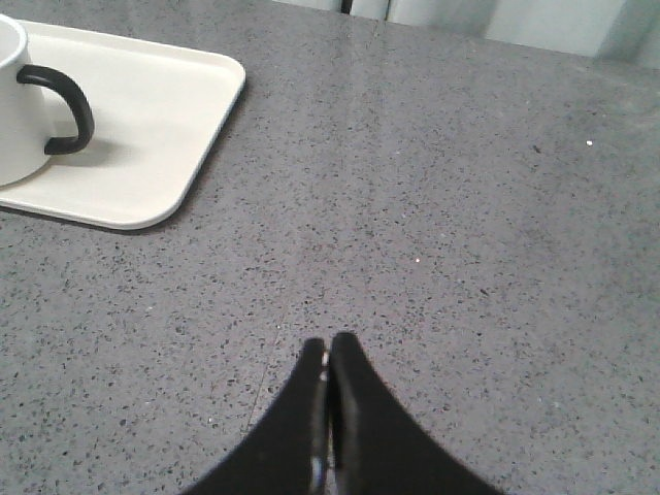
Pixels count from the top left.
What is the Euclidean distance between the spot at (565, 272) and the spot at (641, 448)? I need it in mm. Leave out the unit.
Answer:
117
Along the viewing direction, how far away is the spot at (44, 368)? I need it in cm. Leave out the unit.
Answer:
27.3
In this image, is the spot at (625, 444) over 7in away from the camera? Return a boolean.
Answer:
True
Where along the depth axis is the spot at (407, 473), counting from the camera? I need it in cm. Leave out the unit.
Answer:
6.4
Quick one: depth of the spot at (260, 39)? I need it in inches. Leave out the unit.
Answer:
20.6
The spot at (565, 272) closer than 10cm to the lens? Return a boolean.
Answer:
False
